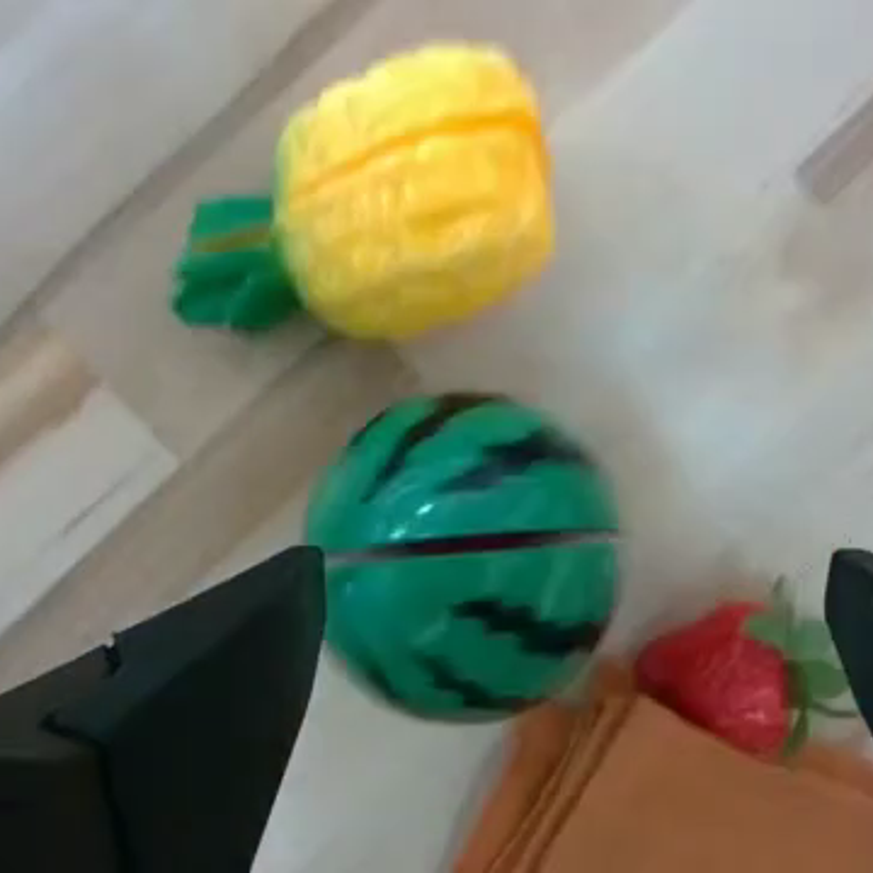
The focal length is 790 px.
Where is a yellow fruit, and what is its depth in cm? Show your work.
Location: (413, 166)
Edge pixels: (278, 237), (545, 148)
Apparent size = sqrt((545 - 278)**2 + (237 - 148)**2) = 281 px
Physical size ~ 5.0 cm
Distance = focal length * physical size / apparent size = 790 * 5.0 / 281 = 14.1 cm
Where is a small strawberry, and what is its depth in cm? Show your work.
Location: (740, 670)
Edge pixels: (709, 614), (786, 752)
Apparent size = sqrt((786 - 709)**2 + (752 - 614)**2) = 158 px
Physical size ~ 3.4 cm
Distance = focal length * physical size / apparent size = 790 * 3.4 / 158 = 17.0 cm
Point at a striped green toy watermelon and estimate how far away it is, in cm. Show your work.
Location: (461, 510)
Edge pixels: (460, 394), (460, 719)
Apparent size = 719 - 394 = 325 px
Physical size ~ 5.8 cm
Distance = focal length * physical size / apparent size = 790 * 5.8 / 325 = 14.1 cm
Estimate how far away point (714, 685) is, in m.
0.17
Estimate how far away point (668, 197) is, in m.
0.18
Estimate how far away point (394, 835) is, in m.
0.19
